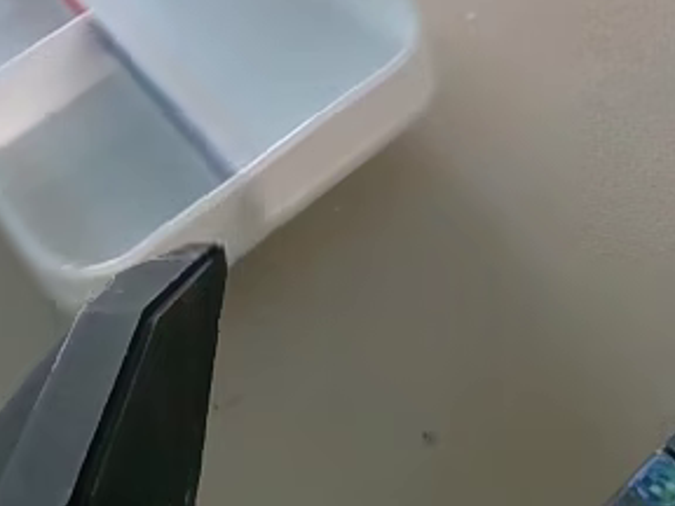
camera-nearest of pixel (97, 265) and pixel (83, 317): pixel (83, 317)
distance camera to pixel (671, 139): 17.8 cm
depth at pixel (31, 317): 18.7 cm
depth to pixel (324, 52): 19.8 cm
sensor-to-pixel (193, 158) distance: 19.6 cm
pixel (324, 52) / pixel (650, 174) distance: 7.3 cm
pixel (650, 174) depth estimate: 17.5 cm
